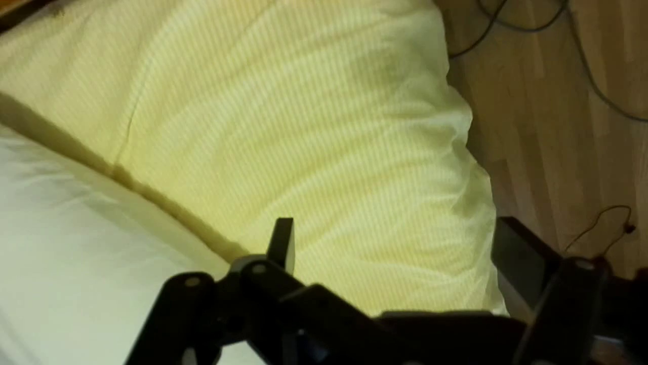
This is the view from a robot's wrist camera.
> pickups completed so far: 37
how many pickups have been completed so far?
37 pickups
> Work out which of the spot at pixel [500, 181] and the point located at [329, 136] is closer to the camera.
The point located at [329, 136]
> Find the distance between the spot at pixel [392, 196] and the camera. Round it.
Roughly 0.51 m
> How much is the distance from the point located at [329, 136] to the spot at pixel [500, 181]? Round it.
Roughly 1.13 m
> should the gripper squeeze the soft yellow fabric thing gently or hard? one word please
gently
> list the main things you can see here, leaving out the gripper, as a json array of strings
["yellow striped pillow or bedding", "white pillow or bedding", "dark cables", "wooden floor"]
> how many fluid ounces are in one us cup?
8 fluid ounces
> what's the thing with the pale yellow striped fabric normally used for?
resting your head on or bedding
